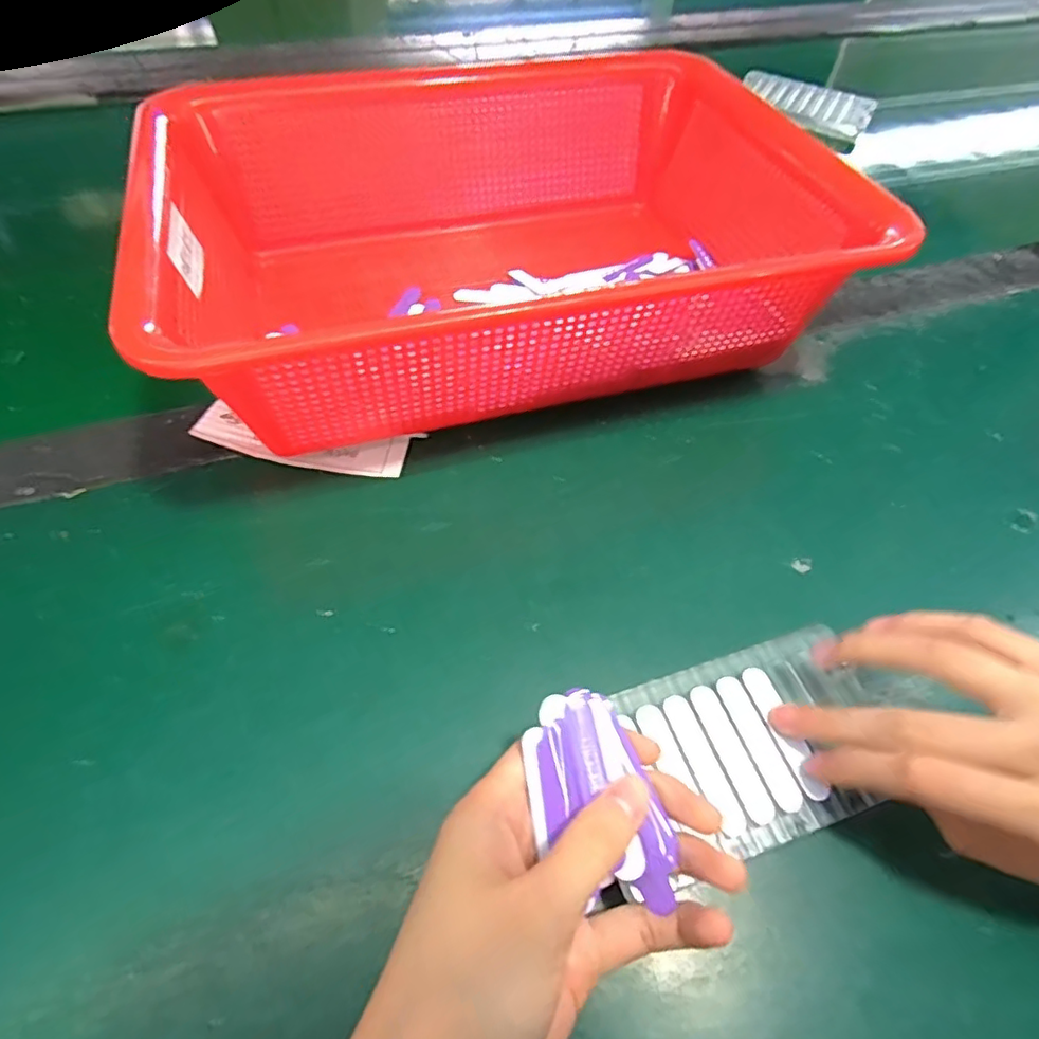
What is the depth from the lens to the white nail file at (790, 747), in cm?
24.2
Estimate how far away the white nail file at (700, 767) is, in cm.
23.2
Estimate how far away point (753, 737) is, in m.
0.236
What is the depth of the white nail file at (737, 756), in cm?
23.5
